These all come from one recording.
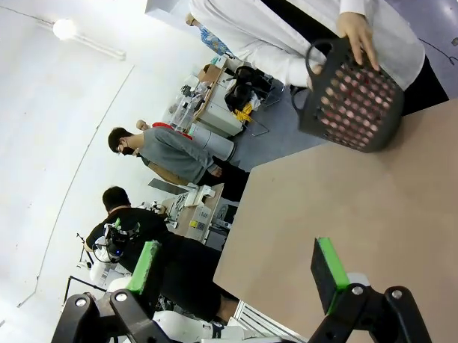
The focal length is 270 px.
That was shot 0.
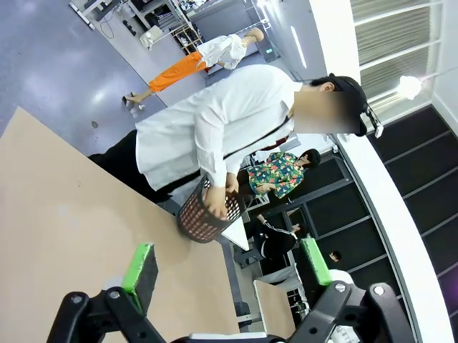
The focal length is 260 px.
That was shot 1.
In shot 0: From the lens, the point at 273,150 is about 3.30 m away.
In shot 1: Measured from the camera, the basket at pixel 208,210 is 0.94 m away.
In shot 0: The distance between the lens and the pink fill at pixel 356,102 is 0.55 m.
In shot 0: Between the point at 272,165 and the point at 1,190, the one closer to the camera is the point at 272,165.
